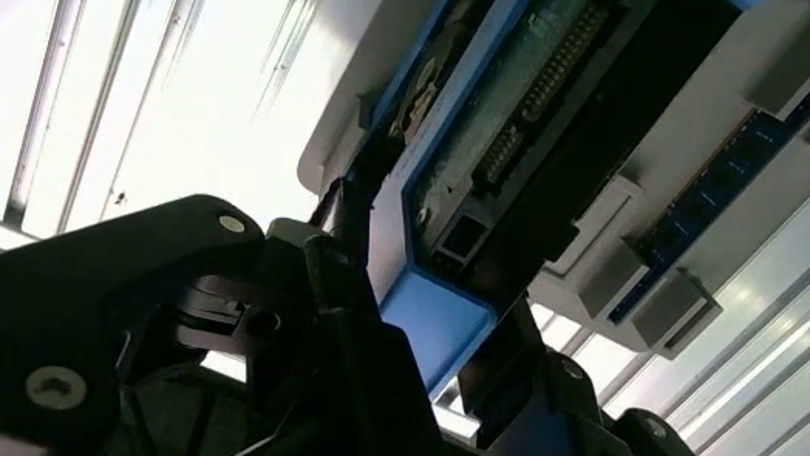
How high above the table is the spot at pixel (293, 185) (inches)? Roughly 0.0 inches.
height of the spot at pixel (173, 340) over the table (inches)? Roughly 7.1 inches.
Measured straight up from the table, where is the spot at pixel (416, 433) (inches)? Roughly 8.1 inches.
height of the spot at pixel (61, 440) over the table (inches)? Roughly 8.6 inches.
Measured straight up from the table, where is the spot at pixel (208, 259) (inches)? Roughly 6.9 inches.
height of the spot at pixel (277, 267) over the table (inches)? Roughly 6.6 inches.
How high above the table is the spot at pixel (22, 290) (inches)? Roughly 7.8 inches.
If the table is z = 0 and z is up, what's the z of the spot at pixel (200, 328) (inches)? Roughly 7.0 inches.
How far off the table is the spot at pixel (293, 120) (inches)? Roughly 0.0 inches.
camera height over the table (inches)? Roughly 10.3 inches.
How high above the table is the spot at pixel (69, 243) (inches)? Roughly 7.3 inches.
